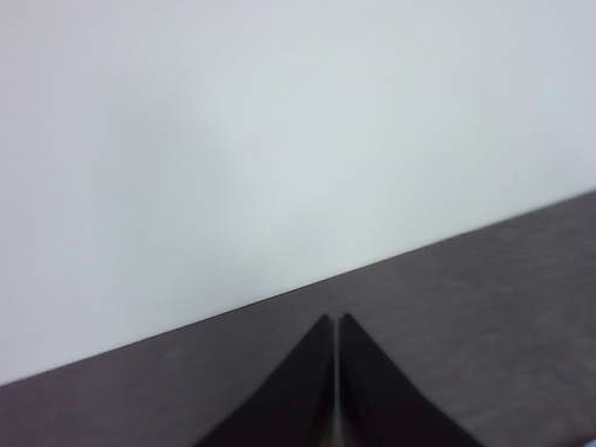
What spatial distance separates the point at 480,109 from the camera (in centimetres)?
77.8

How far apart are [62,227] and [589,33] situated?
78.5 centimetres

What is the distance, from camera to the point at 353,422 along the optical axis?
0.098 metres

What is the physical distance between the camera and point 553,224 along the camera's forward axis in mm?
885

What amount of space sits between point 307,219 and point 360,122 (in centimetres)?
15.6

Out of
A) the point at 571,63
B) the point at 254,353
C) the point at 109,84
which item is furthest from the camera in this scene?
the point at 571,63

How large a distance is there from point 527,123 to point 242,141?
460 mm

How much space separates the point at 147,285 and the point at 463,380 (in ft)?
1.385

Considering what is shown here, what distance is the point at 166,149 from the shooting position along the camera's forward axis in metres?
0.651

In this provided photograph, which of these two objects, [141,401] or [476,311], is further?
[476,311]

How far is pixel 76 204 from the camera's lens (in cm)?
64.5

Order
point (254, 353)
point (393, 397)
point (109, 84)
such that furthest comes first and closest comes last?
1. point (254, 353)
2. point (109, 84)
3. point (393, 397)

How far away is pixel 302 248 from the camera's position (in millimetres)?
784

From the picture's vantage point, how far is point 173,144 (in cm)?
65.0

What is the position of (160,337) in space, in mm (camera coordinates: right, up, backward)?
(-190, -158, -776)

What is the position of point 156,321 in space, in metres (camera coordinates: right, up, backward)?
(-0.191, -0.134, -0.759)

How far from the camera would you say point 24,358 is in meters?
0.715

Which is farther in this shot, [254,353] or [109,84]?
[254,353]

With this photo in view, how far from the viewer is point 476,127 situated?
0.792 metres

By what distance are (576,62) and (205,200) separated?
600 mm

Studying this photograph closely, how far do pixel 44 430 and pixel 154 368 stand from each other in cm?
13.9

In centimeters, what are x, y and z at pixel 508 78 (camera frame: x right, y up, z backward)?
(31.2, 21.4, -77.1)

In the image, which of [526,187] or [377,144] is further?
[526,187]
